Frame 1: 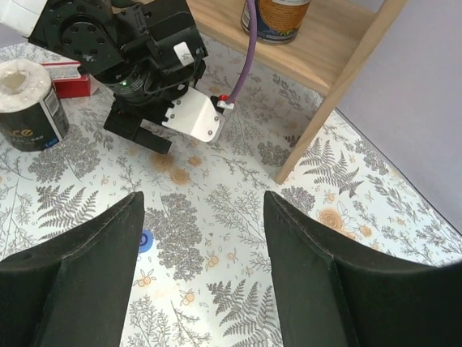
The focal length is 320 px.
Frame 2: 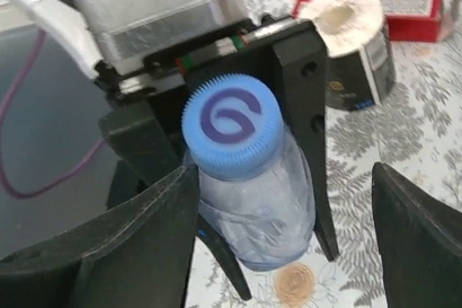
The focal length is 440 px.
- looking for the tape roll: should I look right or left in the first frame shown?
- left
